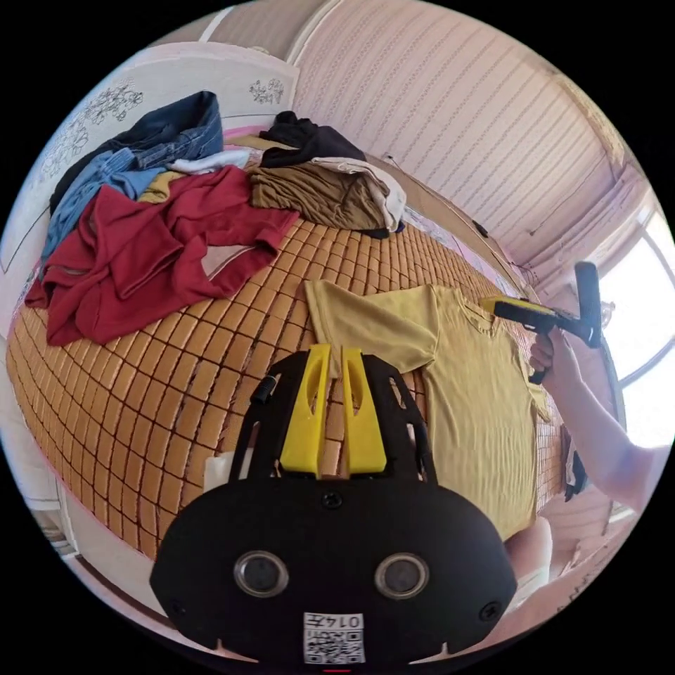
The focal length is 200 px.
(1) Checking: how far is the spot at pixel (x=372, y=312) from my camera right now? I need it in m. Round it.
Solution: Approx. 0.27 m
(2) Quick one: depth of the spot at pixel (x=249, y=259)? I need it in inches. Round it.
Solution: Approx. 9 in
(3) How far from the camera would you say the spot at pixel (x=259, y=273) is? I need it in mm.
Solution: Approx. 241 mm
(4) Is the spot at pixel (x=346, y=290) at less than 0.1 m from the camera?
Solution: Nope
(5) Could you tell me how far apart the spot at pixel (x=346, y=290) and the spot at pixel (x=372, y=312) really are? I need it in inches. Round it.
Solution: Approx. 2 in
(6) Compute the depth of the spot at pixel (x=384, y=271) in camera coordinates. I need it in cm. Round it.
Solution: Approx. 33 cm
